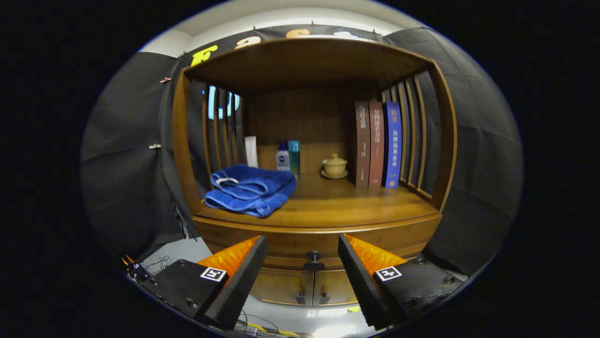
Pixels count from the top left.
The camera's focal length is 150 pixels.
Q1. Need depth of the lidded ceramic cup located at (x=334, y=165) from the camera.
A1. 18.1 in

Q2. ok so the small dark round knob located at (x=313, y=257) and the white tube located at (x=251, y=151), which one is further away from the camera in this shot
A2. the white tube

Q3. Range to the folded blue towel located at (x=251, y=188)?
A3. 11.9 in

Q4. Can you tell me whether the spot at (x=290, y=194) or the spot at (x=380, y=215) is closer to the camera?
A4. the spot at (x=380, y=215)

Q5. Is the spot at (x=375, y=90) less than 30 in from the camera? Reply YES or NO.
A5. YES

